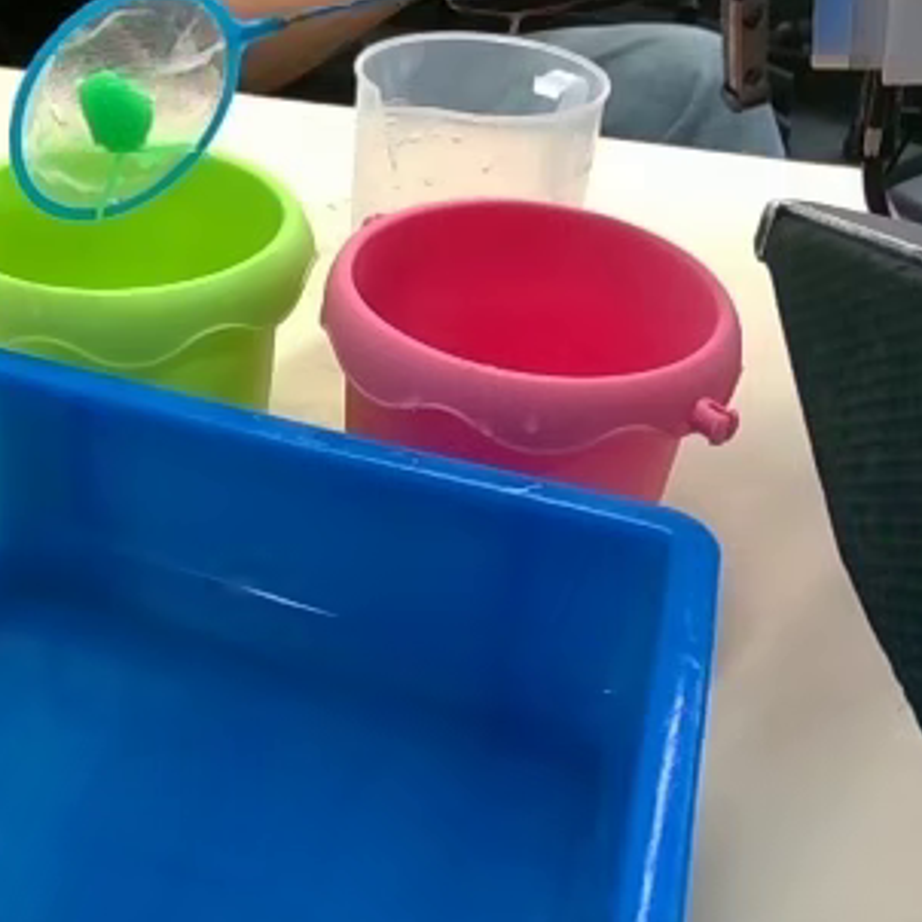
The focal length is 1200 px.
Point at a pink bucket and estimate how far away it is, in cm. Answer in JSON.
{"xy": [523, 337], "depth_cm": 37.4}
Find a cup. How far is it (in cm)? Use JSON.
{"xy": [462, 148], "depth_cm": 36.3}
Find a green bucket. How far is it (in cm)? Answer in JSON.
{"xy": [169, 291], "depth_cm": 31.9}
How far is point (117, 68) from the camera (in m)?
0.356
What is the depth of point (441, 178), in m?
0.372
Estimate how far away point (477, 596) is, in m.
0.280
